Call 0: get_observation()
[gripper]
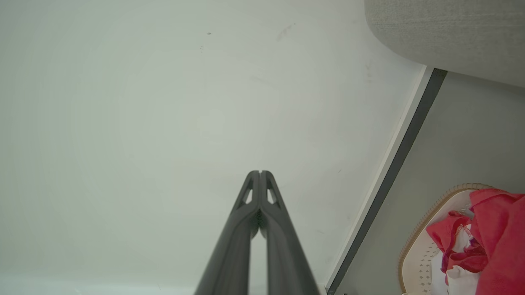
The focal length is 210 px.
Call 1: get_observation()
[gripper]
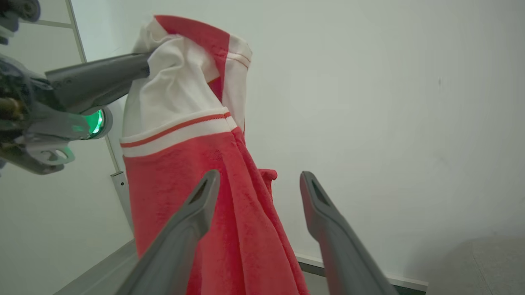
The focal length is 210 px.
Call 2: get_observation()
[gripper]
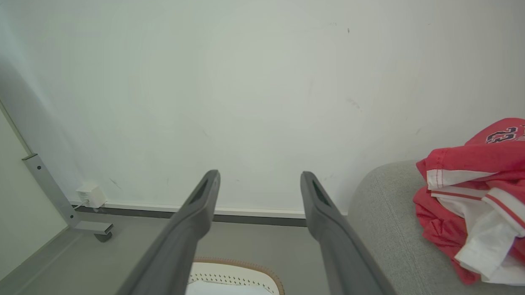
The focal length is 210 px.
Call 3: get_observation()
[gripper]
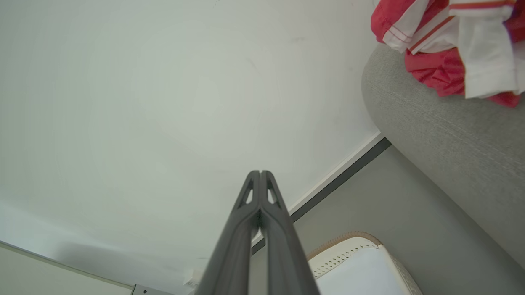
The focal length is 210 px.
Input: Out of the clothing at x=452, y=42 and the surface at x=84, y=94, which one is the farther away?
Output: The surface at x=84, y=94.
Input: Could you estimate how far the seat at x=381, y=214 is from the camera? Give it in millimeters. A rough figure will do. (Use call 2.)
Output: 329 millimetres.
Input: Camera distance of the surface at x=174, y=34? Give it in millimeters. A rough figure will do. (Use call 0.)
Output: 454 millimetres.
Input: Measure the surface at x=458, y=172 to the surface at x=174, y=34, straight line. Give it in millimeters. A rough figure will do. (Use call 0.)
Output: 717 millimetres.
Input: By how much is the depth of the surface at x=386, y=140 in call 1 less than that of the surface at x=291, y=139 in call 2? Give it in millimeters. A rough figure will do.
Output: 114 millimetres.
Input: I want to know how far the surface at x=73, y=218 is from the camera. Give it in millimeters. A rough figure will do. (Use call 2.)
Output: 748 millimetres.
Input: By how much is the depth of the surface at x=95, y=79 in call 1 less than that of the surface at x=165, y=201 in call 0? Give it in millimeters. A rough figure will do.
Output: 541 millimetres.
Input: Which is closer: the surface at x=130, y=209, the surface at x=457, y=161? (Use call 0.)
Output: The surface at x=457, y=161.
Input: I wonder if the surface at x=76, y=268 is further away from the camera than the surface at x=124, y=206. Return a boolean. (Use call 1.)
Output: False
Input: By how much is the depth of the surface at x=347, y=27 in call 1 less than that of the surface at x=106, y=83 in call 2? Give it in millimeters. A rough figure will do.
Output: 182 millimetres.
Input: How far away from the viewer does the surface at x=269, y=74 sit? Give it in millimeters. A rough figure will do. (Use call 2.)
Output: 527 millimetres.
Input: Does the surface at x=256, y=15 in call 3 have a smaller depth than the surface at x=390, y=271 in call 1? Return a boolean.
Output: True
